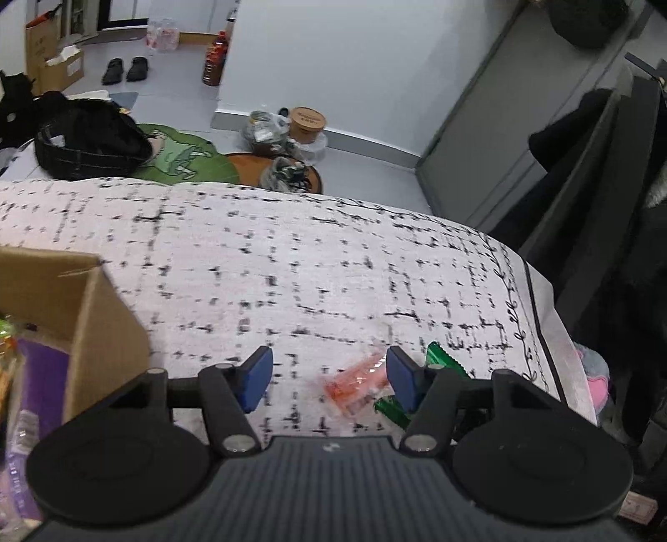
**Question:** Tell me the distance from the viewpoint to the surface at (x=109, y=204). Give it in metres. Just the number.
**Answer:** 0.216

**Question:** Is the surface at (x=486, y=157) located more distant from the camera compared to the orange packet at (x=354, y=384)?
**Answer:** yes

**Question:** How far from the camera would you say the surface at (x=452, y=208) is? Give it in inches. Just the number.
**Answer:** 43.7

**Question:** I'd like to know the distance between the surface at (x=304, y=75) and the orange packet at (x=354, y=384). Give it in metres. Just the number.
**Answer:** 1.117

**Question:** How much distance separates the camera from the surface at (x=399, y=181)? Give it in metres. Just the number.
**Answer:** 1.267

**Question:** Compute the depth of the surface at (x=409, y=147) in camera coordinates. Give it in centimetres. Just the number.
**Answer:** 126.2

